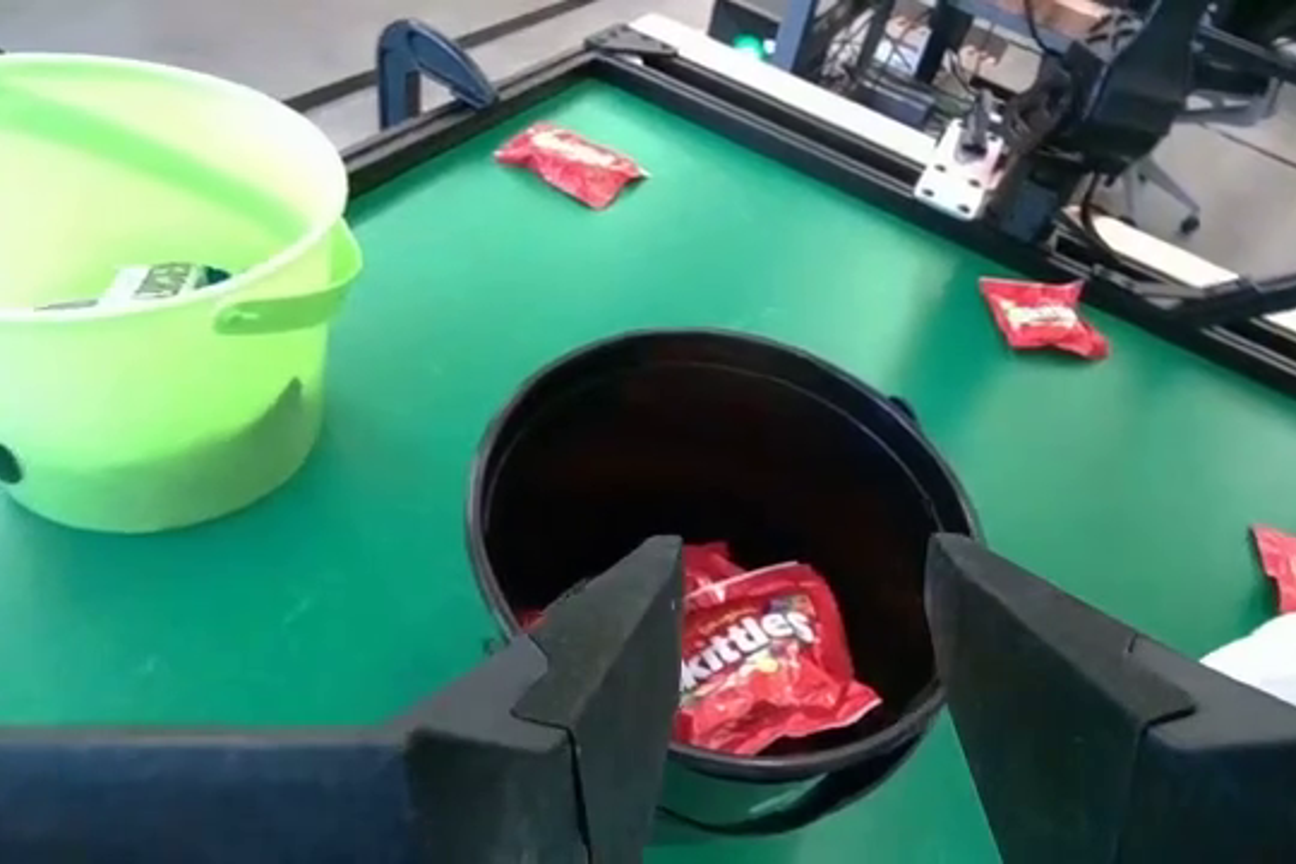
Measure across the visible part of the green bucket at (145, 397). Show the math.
True size ≈ 16.8 cm
Edge pixels: (165, 68), (165, 529)
Size in pixels = 529 − 68 = 461 px
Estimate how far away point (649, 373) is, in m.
0.256
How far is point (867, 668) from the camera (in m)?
0.253
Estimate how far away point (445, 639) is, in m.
0.285
